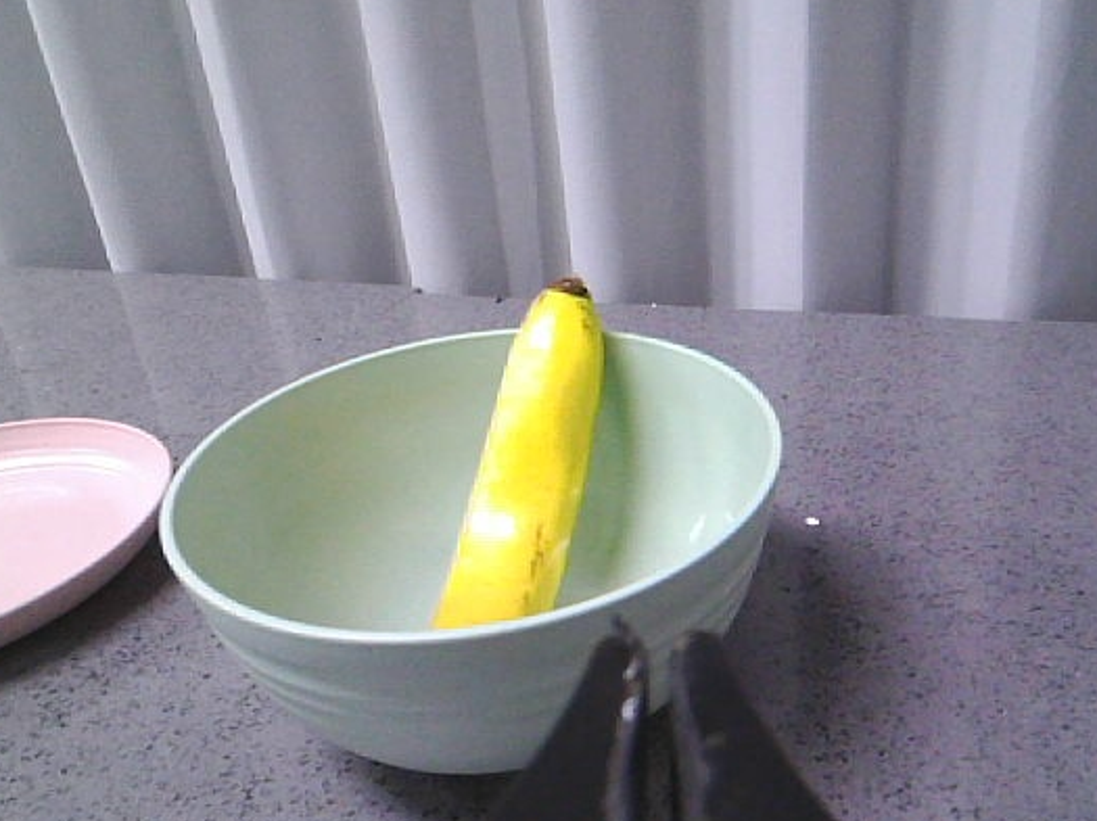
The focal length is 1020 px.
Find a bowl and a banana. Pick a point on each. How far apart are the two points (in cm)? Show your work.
Bowl: at (312, 517), depth ≈ 38.5 cm
Banana: at (506, 569), depth ≈ 35.3 cm
Difference across the image ≈ 7.9 cm
Depth difference = 38.5 - 35.3 = 3.2 cm
Straight-line distance = √(difference across the image² + depth difference²) = √(7.9² + 3.2²) = 8.5 cm
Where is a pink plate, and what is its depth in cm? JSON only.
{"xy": [65, 489], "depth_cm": 50.8}
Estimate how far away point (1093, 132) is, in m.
0.592
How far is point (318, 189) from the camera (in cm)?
76.3
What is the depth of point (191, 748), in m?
0.352
